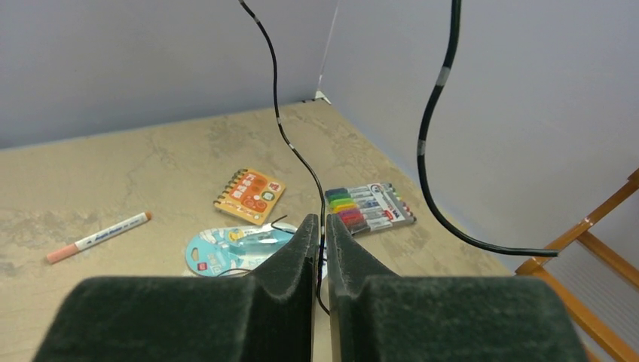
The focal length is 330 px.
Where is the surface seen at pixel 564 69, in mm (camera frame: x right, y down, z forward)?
(314, -154, 426)

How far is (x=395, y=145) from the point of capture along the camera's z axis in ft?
2.289

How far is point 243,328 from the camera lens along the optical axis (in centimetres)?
3.3

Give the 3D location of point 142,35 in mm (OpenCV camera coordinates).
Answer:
(-309, -254, 547)

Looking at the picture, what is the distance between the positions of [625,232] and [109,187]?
0.702 meters

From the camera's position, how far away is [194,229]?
0.472m

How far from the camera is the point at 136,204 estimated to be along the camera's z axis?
0.479 m

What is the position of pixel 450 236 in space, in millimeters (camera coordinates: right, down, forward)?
(224, 89, 584)

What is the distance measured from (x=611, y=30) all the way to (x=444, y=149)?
277 mm

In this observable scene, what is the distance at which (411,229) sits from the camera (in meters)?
0.574

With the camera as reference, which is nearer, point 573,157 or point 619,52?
point 619,52

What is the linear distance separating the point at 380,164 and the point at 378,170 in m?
0.021

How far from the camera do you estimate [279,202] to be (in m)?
0.547

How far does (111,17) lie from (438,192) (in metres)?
0.635

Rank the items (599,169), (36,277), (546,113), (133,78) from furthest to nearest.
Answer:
(133,78), (546,113), (599,169), (36,277)

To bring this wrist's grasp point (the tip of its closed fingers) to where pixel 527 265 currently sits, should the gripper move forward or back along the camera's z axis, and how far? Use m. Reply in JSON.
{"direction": "forward", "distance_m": 0.199}

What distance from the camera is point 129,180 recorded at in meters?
0.507

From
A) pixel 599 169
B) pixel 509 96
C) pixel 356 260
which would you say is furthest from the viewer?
pixel 509 96

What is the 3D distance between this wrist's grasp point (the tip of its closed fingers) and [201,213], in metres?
0.392

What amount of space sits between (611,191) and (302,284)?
511 mm

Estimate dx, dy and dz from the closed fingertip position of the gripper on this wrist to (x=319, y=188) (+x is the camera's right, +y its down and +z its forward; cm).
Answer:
(-0.9, -1.1, 43.6)

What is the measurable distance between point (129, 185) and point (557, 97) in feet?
2.070

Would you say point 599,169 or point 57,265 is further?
point 599,169

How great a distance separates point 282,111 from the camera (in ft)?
2.457

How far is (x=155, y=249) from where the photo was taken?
0.436 metres

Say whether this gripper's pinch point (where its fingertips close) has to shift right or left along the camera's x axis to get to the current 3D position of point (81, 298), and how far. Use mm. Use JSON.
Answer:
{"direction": "left", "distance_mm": 23}
